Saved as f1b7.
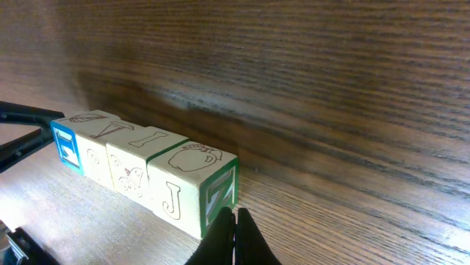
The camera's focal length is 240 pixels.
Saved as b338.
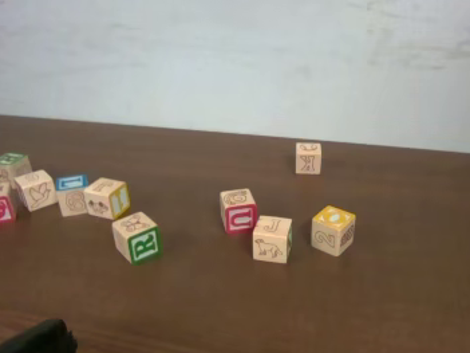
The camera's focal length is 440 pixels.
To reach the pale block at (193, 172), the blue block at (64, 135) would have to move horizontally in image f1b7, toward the right.
